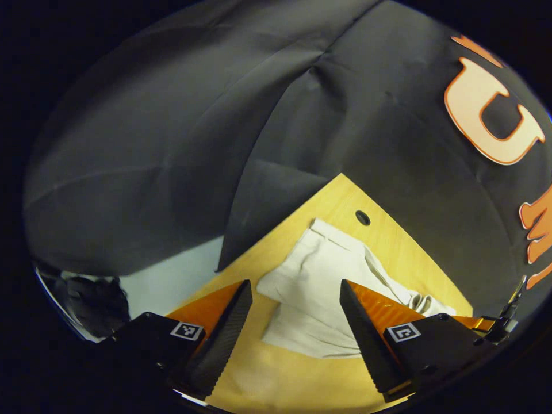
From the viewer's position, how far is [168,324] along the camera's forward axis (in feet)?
0.225

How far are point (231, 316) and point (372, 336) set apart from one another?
8.5 cm

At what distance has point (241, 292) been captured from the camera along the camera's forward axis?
0.125 meters

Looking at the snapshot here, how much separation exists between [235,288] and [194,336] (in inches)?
2.66

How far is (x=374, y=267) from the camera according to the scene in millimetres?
306

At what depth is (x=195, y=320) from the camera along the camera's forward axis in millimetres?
83

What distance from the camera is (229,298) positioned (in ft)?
0.375

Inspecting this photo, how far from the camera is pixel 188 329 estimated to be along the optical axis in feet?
0.223

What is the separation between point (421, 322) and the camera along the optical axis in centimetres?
5.4

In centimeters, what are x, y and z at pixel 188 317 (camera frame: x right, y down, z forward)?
(-5.7, 7.6, 8.5)

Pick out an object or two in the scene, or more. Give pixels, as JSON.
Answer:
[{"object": "trousers", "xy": [320, 276]}, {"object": "pale floor", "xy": [171, 276]}]

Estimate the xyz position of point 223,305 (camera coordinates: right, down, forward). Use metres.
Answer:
(-0.038, 0.075, 0.104)

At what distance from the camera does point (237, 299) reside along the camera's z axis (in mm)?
114
